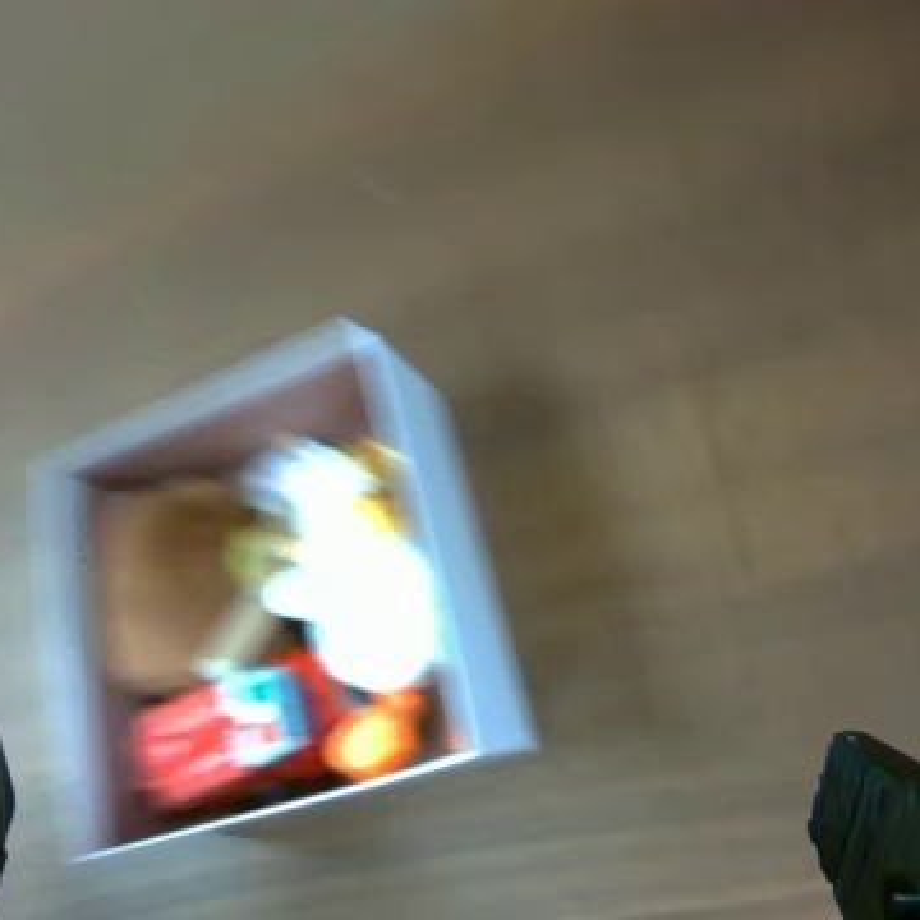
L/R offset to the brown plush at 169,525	12.7 centimeters left
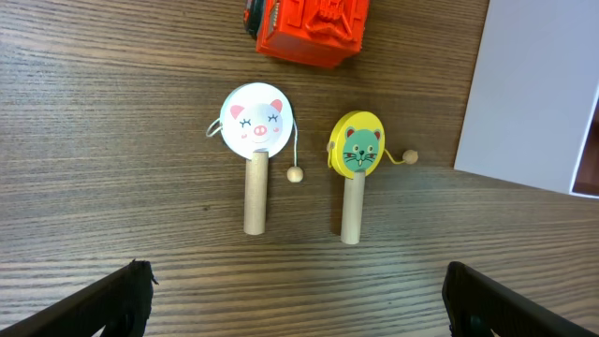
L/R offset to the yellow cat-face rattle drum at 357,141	4.1 centimeters right
